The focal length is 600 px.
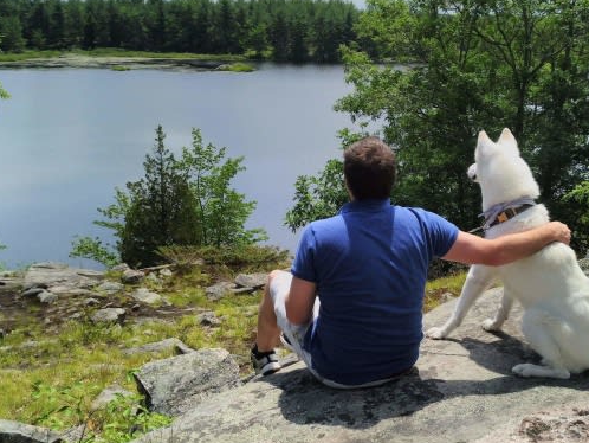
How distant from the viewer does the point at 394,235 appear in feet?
11.5

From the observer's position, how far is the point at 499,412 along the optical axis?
331cm

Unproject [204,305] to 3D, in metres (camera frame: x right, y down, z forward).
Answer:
(-1.72, 1.59, 11.65)

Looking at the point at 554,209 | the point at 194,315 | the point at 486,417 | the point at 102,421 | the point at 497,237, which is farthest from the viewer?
the point at 554,209

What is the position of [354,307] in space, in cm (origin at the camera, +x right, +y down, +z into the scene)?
(36, 51, 355)

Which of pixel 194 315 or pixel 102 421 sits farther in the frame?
pixel 194 315

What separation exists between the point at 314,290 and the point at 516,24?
656 inches

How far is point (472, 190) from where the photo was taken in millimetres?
19742

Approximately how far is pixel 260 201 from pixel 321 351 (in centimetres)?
2566

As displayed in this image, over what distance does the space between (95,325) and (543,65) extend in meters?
15.0

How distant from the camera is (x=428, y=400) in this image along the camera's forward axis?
3.51 m

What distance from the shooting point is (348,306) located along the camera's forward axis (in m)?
3.54

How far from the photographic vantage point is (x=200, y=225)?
1882 cm

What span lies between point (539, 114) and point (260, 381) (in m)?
16.7

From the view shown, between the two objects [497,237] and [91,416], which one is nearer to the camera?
[497,237]

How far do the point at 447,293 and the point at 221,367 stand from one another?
383cm

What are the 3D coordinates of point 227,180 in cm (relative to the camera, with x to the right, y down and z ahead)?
(-229, -142, 2084)

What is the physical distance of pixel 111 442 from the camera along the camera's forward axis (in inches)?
172

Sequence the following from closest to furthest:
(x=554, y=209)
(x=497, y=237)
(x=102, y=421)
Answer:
1. (x=497, y=237)
2. (x=102, y=421)
3. (x=554, y=209)

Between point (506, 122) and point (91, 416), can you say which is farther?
point (506, 122)

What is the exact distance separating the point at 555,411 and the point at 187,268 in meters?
11.7

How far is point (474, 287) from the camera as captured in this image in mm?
4202

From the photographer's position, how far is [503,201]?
4.00 metres
